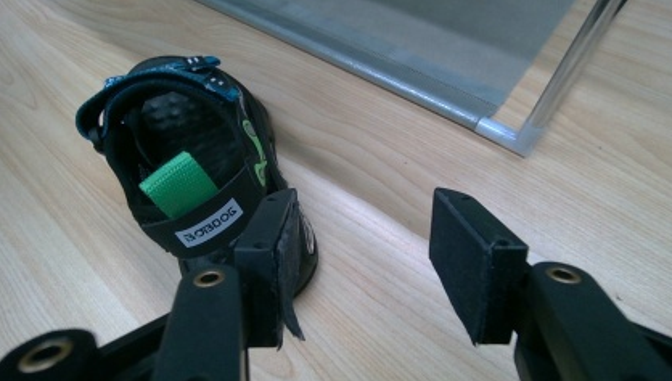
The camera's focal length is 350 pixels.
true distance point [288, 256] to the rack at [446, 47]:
25 cm.
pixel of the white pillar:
Not in the image.
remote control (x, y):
Not in this picture.
